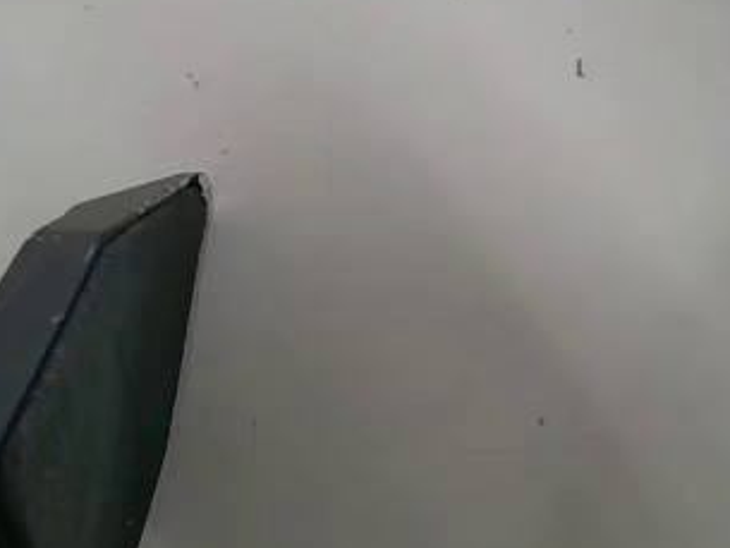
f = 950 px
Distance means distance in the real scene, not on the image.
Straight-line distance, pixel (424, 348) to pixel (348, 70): 3.8 cm.
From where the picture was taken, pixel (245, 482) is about 9.4 cm away.
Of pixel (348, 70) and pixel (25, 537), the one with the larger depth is pixel (348, 70).
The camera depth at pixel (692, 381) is 9.6 cm.
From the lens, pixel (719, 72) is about 10.9 cm away.
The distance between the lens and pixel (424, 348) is 10.0 cm.
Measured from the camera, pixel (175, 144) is 11.4 cm away.
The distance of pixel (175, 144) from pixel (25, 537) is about 5.8 cm.
